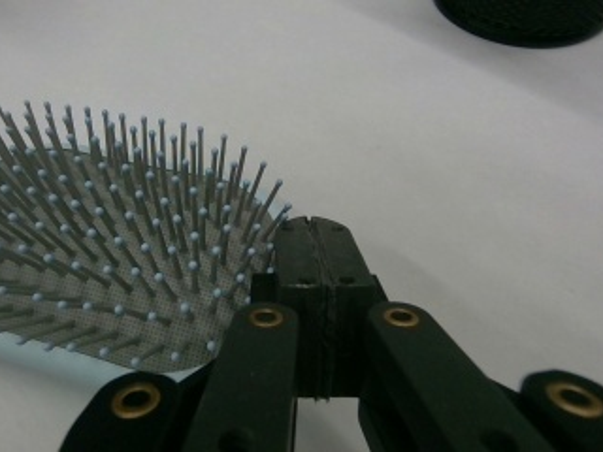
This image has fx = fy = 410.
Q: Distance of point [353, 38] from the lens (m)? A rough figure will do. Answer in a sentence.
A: The camera sees point [353, 38] at a depth of 0.19 m.
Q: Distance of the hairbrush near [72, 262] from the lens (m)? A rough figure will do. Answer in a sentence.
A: The camera sees the hairbrush near [72, 262] at a depth of 0.09 m.
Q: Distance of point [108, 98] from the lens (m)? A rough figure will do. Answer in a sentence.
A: The camera sees point [108, 98] at a depth of 0.17 m.
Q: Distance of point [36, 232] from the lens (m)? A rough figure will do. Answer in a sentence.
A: The camera sees point [36, 232] at a depth of 0.10 m.
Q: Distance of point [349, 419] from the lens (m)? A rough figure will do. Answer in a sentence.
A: The camera sees point [349, 419] at a depth of 0.11 m.
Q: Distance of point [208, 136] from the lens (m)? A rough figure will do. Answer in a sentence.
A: The camera sees point [208, 136] at a depth of 0.16 m.
